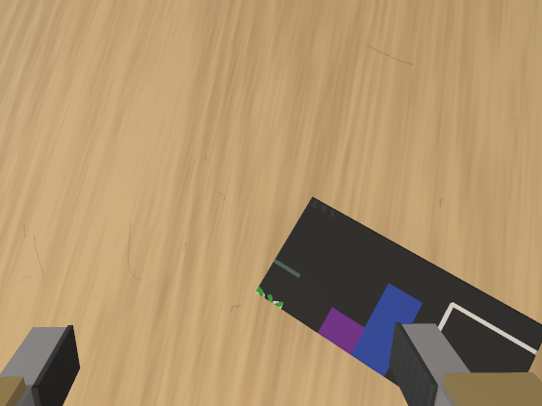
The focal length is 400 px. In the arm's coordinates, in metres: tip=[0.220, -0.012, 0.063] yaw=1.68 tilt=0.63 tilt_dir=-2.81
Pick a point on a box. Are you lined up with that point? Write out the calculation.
Box: at (387, 289)
Spot straight below the gripper: (267, 317)
Offset right in the picture ~ 0.053 m
Offset up in the picture ~ 0.015 m
Picture right, in the arm's axes = (cos(yaw), sin(yaw)) = (cos(1.68), sin(1.68)) = (-0.109, 0.994)
Picture up, in the arm's axes = (-sin(yaw), cos(yaw)) = (-0.994, -0.109)
Move = offset right * picture right + offset up * picture up = 0.053 * (-0.109, 0.994) + 0.015 * (-0.994, -0.109) = (-0.021, 0.051) m
Goal = tip + move = (0.220, -0.012) + (-0.021, 0.051) = (0.199, 0.039) m
Length of the move = sqrt((-0.021)**2 + 0.051**2) = 0.055 m
Lined up (within 0.02 m)? 0.055 >= 0.02, so no
